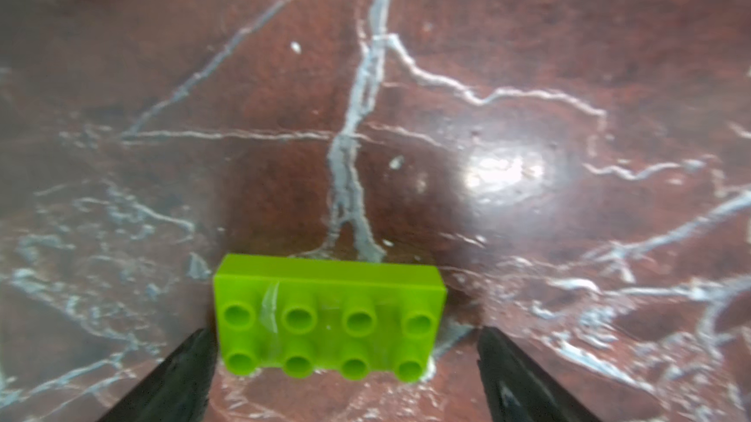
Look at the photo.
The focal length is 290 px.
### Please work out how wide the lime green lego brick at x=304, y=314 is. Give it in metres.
0.031 m

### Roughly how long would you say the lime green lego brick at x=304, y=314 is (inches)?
2.3 in

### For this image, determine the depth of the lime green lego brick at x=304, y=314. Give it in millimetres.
80 mm

